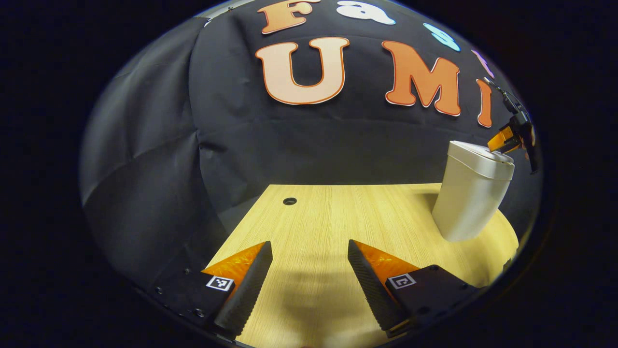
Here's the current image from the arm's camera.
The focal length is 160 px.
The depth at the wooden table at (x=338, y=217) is 49.0cm.
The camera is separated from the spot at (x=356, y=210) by 51.6cm.
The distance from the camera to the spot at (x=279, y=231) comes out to 44.9cm.
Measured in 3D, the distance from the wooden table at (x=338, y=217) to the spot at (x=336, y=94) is 48.6cm.
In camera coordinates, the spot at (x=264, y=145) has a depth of 62.3cm.
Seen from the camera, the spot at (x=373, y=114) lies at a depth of 48.6cm.
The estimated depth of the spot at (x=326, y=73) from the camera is 42.6cm.
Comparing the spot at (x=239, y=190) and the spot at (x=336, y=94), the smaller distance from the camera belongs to the spot at (x=336, y=94).
